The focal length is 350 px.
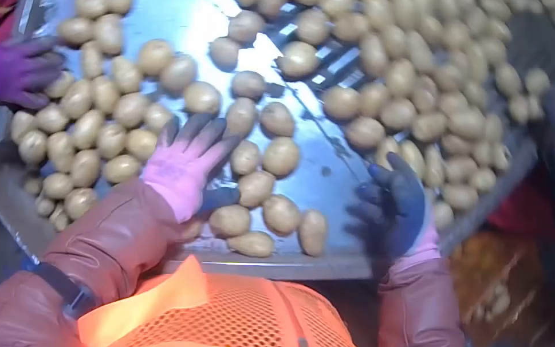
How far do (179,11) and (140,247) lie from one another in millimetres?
383

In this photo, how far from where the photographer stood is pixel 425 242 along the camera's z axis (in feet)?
1.34

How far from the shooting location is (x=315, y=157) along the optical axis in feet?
1.84

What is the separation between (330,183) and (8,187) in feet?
2.31

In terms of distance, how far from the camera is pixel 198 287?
12.44 inches

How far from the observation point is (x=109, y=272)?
0.32 m

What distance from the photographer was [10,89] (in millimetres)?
405

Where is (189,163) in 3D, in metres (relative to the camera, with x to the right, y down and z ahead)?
(-0.118, -0.014, 0.466)

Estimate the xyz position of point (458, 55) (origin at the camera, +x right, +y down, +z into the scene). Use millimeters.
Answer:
(328, -208, 541)

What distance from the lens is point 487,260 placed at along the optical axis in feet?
2.95

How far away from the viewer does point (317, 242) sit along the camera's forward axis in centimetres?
53.8

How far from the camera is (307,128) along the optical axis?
0.56m

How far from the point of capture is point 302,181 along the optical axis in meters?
0.56

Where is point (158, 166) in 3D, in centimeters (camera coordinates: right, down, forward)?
(-15.7, -1.0, 45.1)
